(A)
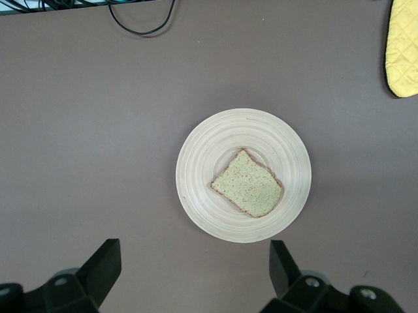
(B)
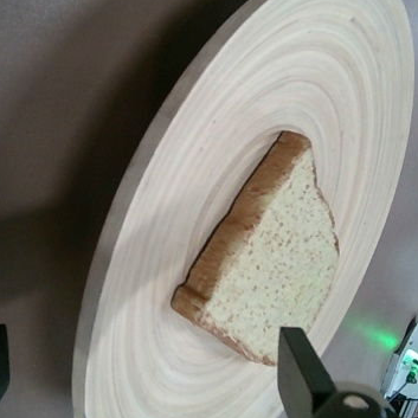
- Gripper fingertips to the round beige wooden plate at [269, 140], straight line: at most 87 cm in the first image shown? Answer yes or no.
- Yes
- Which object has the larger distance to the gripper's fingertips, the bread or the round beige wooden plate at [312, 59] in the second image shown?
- The round beige wooden plate
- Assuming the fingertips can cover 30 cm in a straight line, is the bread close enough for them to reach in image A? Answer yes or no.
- No
